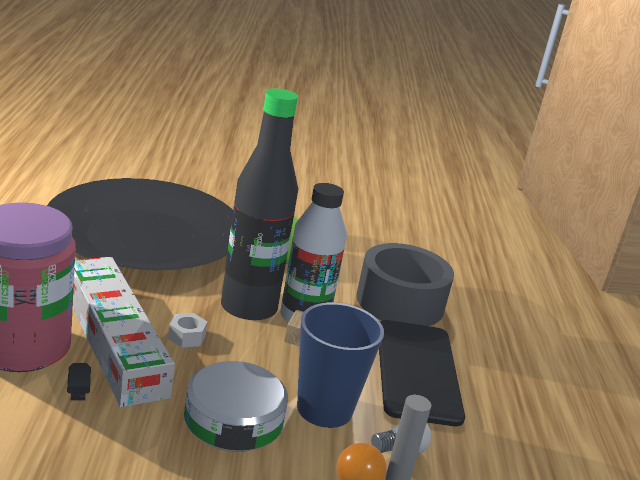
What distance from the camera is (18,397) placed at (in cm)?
74.6

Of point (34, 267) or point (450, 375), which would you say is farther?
point (450, 375)

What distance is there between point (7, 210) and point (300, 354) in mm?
278

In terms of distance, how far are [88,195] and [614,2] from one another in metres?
0.689

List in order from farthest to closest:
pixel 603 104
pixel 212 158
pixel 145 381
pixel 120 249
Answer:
1. pixel 212 158
2. pixel 603 104
3. pixel 120 249
4. pixel 145 381

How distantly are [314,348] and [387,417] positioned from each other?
0.383ft

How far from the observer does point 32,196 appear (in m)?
1.066

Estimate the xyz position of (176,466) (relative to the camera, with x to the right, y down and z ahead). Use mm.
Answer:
(-113, 178, 705)

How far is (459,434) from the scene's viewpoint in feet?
2.627

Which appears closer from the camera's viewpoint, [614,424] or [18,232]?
[18,232]

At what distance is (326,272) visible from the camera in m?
0.884

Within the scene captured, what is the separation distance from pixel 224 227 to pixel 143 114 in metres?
0.396

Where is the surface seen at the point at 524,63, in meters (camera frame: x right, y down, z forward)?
(0.465, -0.402, 2.037)

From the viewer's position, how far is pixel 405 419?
0.692 meters

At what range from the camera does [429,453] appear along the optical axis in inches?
30.34

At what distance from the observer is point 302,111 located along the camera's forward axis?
1.495m

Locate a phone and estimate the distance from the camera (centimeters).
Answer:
(419, 371), 86.3 centimeters

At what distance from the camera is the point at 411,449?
70.1cm
